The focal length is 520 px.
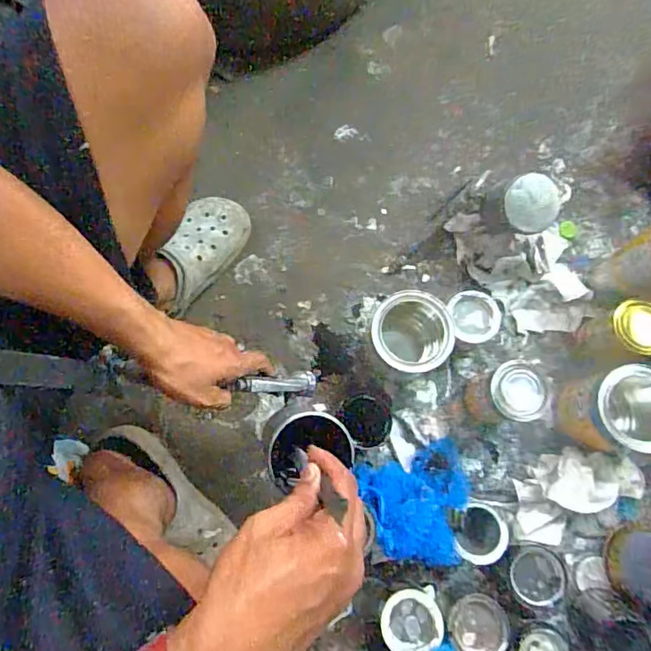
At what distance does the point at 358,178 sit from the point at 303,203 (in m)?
0.102

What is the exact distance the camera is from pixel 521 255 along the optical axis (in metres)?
0.770

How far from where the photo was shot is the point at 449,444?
29.87 inches

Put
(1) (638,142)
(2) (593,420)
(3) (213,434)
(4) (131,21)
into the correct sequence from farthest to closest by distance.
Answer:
(1) (638,142) → (3) (213,434) → (2) (593,420) → (4) (131,21)

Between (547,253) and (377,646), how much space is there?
1.983 ft

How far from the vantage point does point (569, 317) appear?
0.809 meters

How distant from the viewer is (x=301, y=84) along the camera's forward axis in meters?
0.891

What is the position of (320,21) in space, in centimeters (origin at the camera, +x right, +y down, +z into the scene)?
(-0.9, -52.5, 87.9)

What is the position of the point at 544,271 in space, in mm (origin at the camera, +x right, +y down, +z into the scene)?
(320, -81, 783)

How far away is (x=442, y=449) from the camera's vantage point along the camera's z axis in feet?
2.472

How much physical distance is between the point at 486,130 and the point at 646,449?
551mm

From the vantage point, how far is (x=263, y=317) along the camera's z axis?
808 millimetres

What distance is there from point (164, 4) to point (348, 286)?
50.9 centimetres

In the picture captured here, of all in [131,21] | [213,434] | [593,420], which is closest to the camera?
[131,21]

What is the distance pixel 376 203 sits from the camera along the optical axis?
2.800 ft

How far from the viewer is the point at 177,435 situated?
76.2 centimetres

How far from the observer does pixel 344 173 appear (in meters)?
0.867

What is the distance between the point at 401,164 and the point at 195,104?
0.515 meters

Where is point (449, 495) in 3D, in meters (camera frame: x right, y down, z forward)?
(0.159, 0.219, 0.696)

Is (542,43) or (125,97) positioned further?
(542,43)

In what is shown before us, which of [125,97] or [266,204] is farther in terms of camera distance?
[266,204]

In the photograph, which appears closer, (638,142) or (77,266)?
(77,266)

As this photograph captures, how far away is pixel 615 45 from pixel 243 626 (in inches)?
42.39
